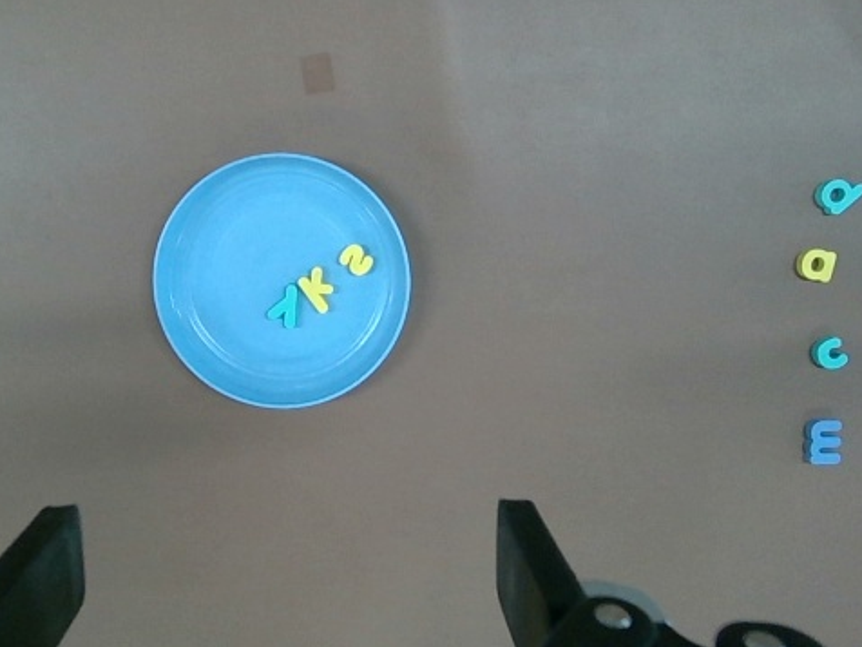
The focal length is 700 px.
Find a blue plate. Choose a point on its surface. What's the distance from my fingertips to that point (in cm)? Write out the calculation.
Where the fingertips would meet: pixel (293, 516), depth: about 16.4 cm
Blue plate: pixel (272, 220), depth: about 55.2 cm
Ahead = object depth - fingertip depth = 55.2 - 16.4 = 38.8 cm
Right of the fingertips: about -4.0 cm
Down from the fingertips: about -8.6 cm
Straight-line distance = sqrt(ahead^2 + right^2 + down^2) = sqrt(38.8^2 + (-4.0)^2 + (-8.6)^2) = 39.9 cm
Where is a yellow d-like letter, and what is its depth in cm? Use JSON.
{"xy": [815, 261], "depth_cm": 54.7}
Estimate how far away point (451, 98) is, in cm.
54.4
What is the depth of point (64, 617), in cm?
13.8
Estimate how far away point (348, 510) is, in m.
0.577
